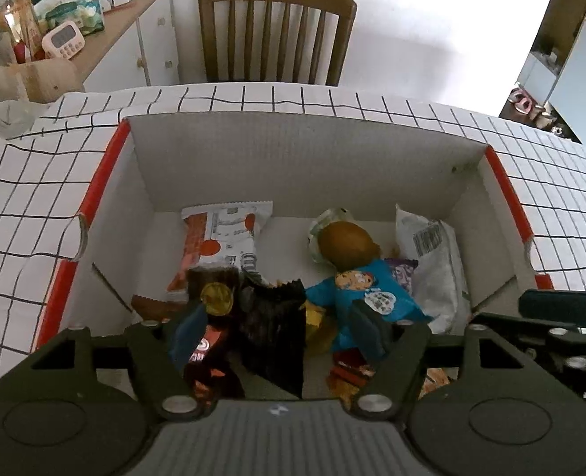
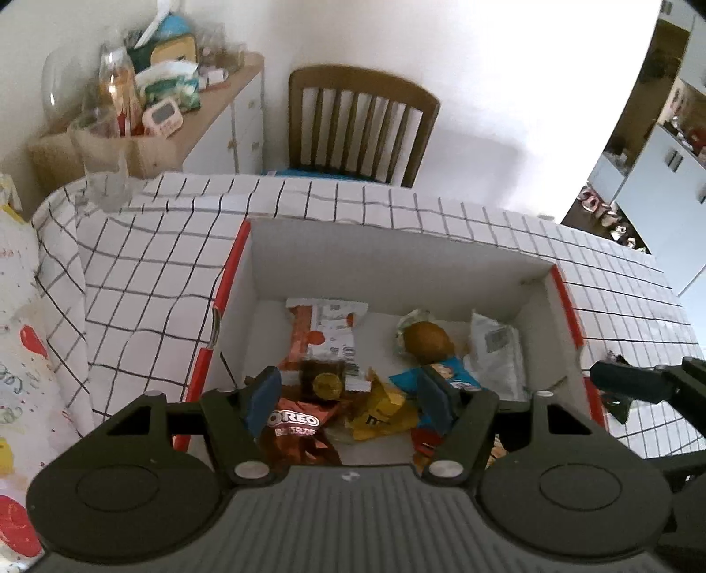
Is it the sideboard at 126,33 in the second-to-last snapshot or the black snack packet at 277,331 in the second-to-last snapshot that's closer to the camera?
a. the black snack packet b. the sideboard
a
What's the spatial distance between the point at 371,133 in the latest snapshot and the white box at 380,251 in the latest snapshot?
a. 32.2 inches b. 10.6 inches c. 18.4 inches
a
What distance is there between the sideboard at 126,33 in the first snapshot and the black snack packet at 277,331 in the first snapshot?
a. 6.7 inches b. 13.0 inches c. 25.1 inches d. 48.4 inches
c
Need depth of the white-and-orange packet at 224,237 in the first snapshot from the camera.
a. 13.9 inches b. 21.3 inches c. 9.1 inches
c
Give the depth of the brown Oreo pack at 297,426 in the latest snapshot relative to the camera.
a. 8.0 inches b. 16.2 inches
a
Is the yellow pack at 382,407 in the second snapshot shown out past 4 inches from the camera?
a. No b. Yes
b
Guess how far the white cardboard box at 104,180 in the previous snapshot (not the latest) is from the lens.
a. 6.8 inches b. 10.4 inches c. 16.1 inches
a
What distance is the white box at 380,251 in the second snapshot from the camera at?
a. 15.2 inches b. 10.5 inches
b
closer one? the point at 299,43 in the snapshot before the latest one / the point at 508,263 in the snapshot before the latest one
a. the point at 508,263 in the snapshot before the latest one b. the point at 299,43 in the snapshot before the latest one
a
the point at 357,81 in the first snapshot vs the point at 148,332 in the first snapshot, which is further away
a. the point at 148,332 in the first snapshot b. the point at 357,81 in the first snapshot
b
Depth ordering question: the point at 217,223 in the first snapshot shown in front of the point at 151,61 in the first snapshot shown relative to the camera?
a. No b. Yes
b
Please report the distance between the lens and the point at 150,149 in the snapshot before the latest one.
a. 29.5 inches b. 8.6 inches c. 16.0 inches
b
